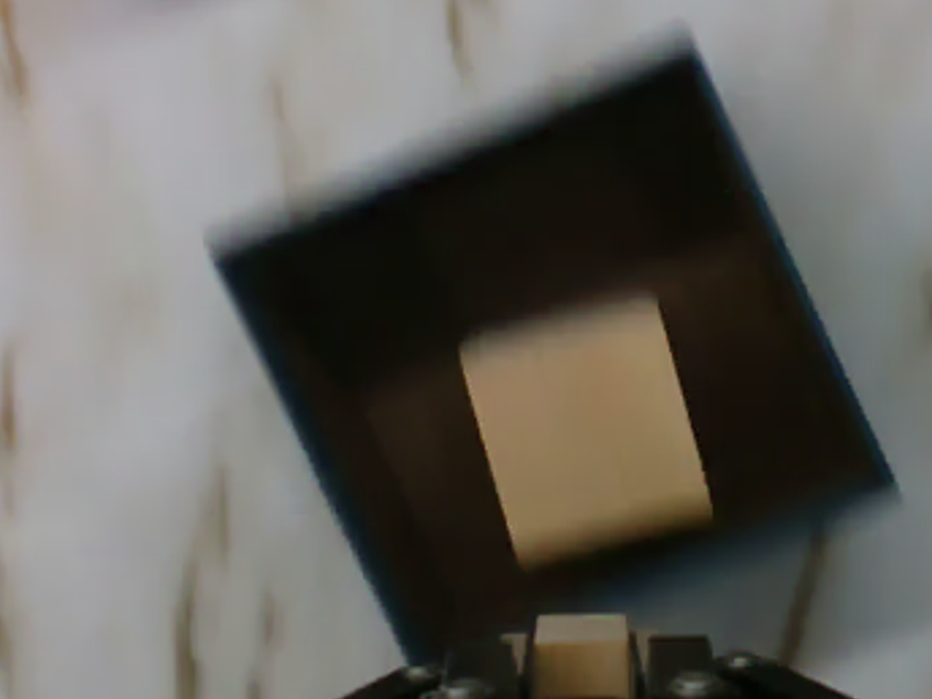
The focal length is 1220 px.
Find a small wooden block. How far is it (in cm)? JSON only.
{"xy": [573, 375], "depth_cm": 33.4}
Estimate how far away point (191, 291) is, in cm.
40.9
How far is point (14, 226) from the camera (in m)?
0.408
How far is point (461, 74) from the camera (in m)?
0.403
